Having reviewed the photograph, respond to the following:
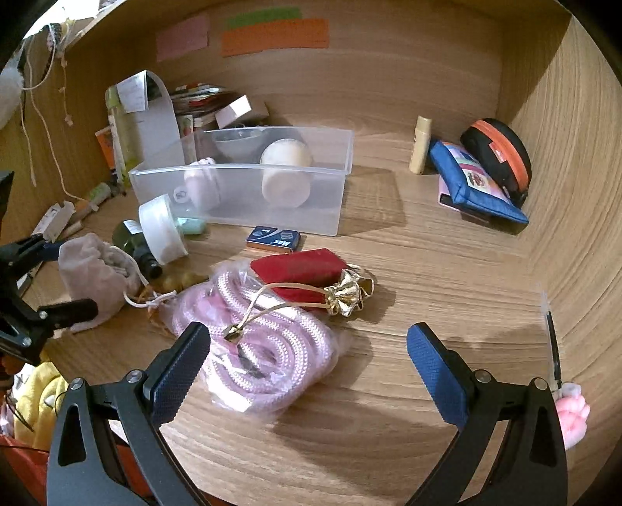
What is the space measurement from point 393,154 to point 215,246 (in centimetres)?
35.5

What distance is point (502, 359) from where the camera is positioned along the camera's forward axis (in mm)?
131

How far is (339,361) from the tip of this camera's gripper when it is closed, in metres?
0.041

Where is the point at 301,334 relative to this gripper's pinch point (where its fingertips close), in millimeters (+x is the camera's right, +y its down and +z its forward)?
(-4, 8, 6)

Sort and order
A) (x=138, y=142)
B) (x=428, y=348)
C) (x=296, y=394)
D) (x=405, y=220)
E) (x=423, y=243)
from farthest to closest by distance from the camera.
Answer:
(x=138, y=142) > (x=405, y=220) > (x=423, y=243) > (x=296, y=394) > (x=428, y=348)

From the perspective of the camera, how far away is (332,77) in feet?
1.079

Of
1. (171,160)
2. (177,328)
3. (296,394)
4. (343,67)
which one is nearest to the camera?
(296,394)

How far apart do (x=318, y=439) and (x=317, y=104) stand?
0.463m

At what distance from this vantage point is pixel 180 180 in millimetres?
220

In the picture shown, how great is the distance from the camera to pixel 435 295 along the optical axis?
184 mm

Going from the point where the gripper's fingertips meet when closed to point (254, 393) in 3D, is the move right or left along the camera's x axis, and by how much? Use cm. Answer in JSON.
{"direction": "left", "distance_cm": 2.8}

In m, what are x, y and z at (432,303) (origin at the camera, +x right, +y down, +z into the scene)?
(0.104, 0.037, 0.178)

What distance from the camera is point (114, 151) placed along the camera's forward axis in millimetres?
354

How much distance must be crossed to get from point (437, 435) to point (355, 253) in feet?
0.561

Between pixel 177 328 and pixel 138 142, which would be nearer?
pixel 177 328

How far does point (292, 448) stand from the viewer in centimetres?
10.4

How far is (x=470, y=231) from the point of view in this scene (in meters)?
0.251

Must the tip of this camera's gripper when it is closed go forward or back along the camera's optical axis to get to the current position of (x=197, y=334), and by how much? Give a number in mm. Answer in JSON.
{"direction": "back", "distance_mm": 39}

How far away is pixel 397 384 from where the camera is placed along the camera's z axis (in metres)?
0.131

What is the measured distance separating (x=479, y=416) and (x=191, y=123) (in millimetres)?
469

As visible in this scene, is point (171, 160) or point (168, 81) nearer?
point (171, 160)

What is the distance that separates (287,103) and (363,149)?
167 mm

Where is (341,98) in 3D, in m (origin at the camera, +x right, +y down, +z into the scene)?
(0.061, -0.282, 0.354)

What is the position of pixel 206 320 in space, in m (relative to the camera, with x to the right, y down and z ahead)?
(-0.065, 0.040, 0.142)

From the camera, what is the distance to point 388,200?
29.9cm

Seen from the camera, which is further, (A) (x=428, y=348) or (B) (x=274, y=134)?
(B) (x=274, y=134)

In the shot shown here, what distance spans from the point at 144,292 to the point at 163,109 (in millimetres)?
331
